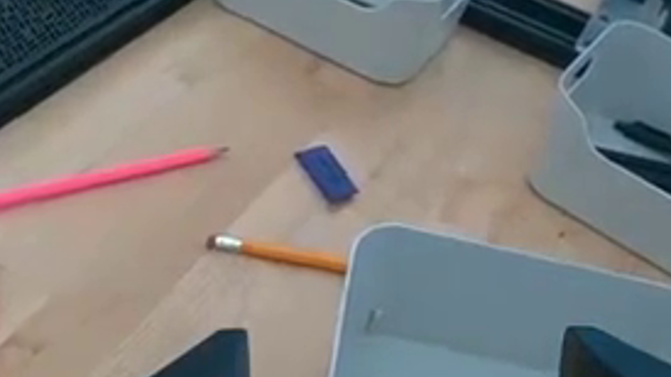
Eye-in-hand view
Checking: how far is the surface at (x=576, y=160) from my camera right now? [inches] About 20.3 in.
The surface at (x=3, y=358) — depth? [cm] About 38.4 cm.
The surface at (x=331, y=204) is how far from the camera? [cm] About 50.6 cm.
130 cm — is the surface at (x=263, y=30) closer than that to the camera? Yes.
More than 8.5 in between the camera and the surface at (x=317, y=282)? Yes.
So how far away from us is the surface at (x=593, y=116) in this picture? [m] About 0.599 m.
